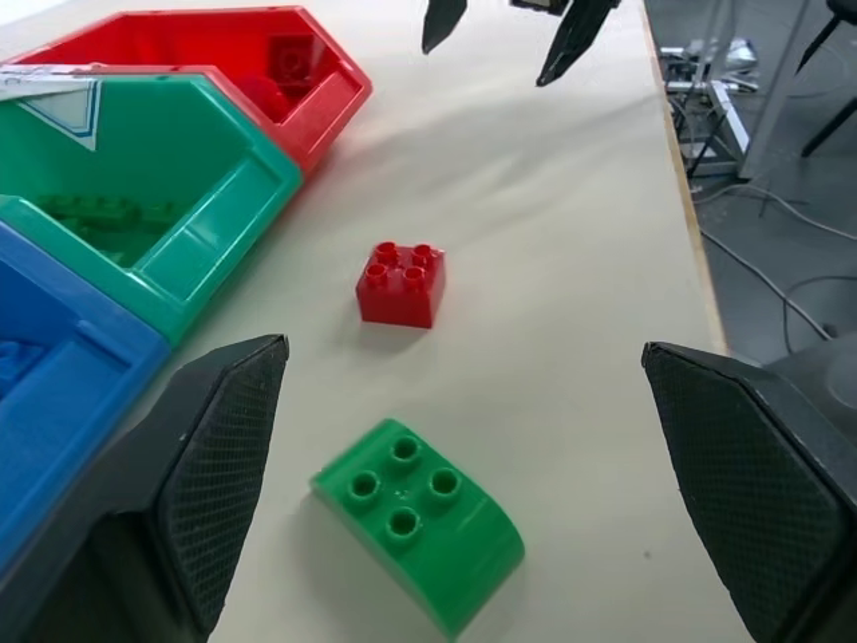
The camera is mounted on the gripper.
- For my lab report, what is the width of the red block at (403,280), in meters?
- 0.035m
